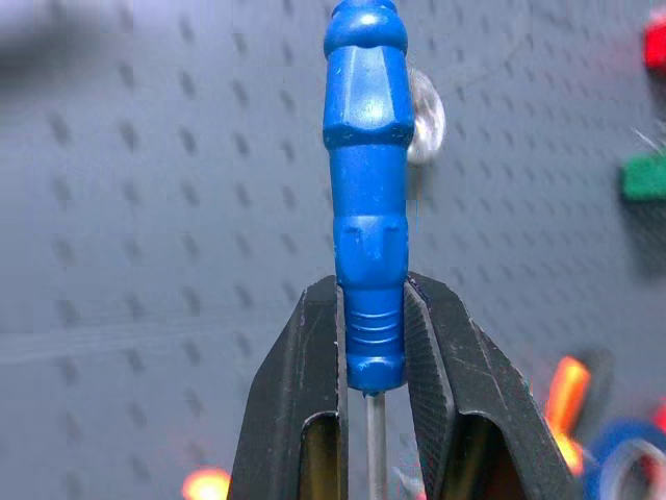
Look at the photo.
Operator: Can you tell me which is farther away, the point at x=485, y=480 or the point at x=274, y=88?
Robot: The point at x=274, y=88
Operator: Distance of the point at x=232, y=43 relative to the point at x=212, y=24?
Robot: 1.3 cm
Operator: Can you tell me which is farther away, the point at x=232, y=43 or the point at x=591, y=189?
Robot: The point at x=591, y=189
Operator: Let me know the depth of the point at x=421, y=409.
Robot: 7.5 cm
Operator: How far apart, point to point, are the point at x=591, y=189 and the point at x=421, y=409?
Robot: 37.2 cm
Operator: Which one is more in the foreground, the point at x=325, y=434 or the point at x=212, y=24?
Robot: The point at x=325, y=434
